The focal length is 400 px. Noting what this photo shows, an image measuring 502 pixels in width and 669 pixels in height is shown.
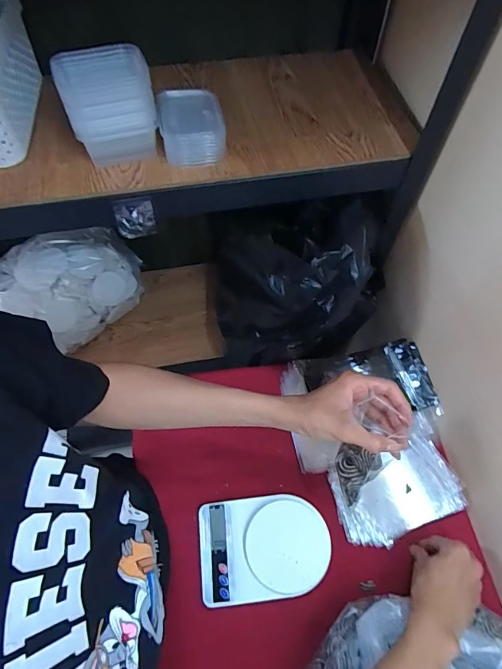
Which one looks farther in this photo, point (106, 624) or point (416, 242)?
point (416, 242)

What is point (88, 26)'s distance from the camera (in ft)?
2.021

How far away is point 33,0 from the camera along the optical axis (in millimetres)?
576

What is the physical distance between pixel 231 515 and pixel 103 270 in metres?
0.570

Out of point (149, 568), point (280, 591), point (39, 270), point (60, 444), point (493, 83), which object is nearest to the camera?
point (60, 444)

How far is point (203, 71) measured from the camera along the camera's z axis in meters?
0.649

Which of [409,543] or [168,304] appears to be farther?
[168,304]

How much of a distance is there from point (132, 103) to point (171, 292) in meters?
0.607

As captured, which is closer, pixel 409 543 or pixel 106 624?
pixel 106 624

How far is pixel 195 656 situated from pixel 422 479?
0.395 metres

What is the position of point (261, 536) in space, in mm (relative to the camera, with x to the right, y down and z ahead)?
(16, 288, 562)

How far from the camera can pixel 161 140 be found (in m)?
0.523

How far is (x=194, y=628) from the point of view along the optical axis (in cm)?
52.0

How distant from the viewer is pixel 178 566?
56.8cm

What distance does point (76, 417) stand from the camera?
0.426 m

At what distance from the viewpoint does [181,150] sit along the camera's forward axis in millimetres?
515

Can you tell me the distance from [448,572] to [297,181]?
534 mm

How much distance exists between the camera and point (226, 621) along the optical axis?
52.6cm

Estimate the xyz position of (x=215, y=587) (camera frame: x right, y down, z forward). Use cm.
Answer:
(-4.8, 34.9, 54.5)

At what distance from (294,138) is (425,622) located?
0.637 metres

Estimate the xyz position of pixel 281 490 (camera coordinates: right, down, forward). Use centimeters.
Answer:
(4.8, 24.2, 61.0)

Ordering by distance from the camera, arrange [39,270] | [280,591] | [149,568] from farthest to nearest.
[39,270], [280,591], [149,568]

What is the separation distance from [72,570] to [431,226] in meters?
0.645
